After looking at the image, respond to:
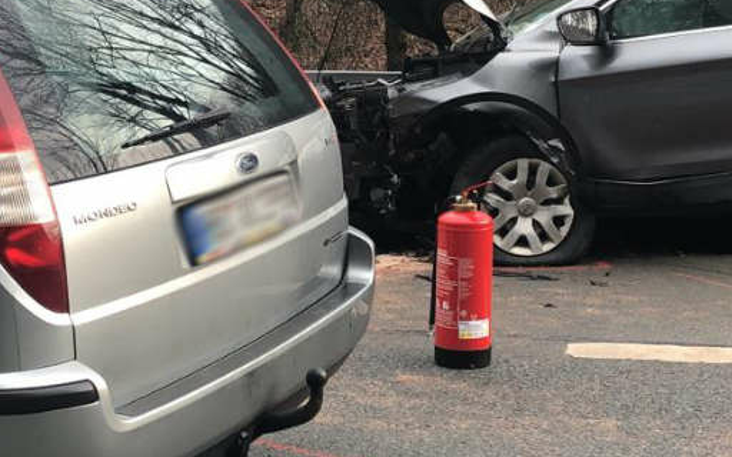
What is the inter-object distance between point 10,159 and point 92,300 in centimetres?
36

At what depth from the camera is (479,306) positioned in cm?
551

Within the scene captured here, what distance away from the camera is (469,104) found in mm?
7486

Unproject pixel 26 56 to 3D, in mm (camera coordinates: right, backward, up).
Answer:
(-787, -3029, 399)

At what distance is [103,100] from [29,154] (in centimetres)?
32

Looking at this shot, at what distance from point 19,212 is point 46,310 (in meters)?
0.22

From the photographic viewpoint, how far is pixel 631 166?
24.3ft

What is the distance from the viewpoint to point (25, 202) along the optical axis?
2834 mm

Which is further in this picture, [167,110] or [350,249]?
[350,249]

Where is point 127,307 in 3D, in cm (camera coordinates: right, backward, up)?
(-54, -299, -18)

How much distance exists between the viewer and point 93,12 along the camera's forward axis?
10.9 ft

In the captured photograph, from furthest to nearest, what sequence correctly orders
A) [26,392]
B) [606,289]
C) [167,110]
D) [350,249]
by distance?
1. [606,289]
2. [350,249]
3. [167,110]
4. [26,392]

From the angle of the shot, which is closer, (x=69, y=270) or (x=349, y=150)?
(x=69, y=270)

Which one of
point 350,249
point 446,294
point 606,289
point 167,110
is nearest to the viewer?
point 167,110

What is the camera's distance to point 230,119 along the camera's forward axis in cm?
353

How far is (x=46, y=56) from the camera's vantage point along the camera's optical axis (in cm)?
309

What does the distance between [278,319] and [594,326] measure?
9.85 feet

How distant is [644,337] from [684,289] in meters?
1.09

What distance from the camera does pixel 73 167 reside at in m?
2.96

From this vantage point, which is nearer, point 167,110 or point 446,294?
point 167,110

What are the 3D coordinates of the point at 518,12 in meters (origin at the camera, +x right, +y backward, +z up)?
(0.96, -8.25, 1.37)

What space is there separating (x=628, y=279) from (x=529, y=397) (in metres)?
2.28

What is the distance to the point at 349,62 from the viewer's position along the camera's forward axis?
15.3 metres
